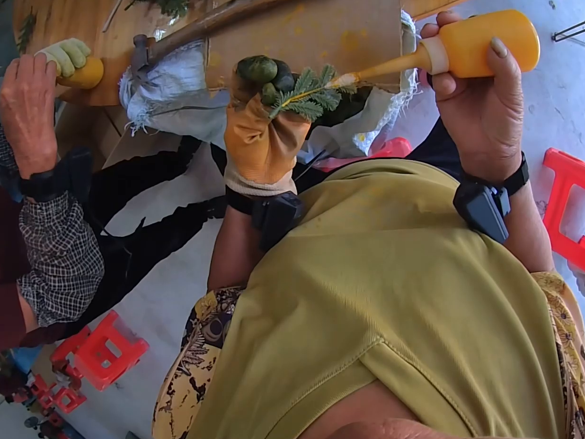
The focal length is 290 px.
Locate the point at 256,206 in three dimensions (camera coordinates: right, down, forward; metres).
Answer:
(-0.038, -0.014, 0.313)

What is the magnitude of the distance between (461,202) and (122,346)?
2.296 meters

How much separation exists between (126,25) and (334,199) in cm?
40.9

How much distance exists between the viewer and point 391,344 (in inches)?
6.66

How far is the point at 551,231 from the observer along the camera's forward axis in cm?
74.2

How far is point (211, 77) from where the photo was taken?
308mm

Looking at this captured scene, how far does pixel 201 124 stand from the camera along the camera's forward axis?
1.540 feet

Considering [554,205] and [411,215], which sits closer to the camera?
[411,215]

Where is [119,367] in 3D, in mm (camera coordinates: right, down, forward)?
(-1292, 1108, 1696)

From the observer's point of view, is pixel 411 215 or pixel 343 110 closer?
pixel 411 215

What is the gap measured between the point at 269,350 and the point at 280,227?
13.9 cm

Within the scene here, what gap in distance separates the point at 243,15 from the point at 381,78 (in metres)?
0.165

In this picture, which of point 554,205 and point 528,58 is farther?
point 554,205

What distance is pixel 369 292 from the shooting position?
0.217 meters

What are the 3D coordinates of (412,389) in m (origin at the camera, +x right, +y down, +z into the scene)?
(0.071, 0.103, 0.144)

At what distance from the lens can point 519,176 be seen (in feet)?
0.696

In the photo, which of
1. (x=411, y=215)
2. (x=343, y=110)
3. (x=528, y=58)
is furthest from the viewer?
(x=343, y=110)

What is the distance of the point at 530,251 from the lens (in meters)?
0.232

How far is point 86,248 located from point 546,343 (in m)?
0.499

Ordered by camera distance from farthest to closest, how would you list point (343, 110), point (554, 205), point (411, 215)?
point (554, 205) → point (343, 110) → point (411, 215)

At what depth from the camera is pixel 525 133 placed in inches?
31.62

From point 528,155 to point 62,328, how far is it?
1.525 m

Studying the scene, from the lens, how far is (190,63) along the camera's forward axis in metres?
0.318
